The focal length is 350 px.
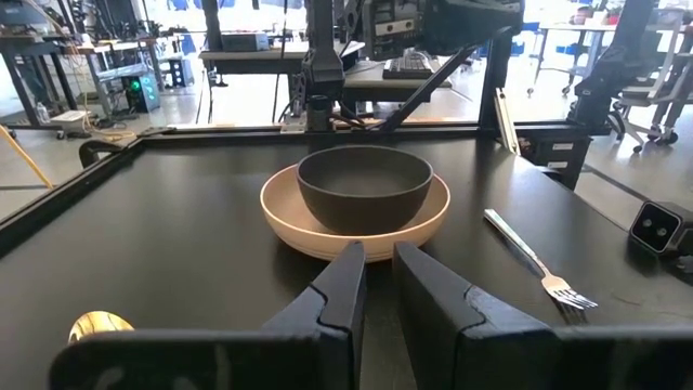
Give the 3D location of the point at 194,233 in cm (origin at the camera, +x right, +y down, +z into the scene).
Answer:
(-19.2, 4.3, 43.3)

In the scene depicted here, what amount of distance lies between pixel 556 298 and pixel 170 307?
0.35 meters

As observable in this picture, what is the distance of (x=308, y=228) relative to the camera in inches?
16.36

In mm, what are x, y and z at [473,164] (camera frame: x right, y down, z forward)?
(218, -60, 613)

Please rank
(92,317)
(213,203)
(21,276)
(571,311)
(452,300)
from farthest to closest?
(213,203), (21,276), (571,311), (92,317), (452,300)

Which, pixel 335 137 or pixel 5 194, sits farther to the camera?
pixel 5 194

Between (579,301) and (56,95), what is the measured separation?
18.767 feet

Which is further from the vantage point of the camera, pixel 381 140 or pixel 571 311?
pixel 381 140

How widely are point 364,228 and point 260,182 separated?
10.57 inches

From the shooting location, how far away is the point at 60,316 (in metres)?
0.31

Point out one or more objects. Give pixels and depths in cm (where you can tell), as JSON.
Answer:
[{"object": "black bowl", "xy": [364, 186], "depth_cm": 45.6}, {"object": "plate", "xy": [284, 212]}]

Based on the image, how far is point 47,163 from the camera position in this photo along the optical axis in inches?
128.72

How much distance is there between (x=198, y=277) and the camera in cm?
35.6

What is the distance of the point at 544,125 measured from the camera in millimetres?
798

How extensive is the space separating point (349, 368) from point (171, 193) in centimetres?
55.4

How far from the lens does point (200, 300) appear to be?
0.33m

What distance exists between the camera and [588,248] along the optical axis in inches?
15.01

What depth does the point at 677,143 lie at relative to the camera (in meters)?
3.36
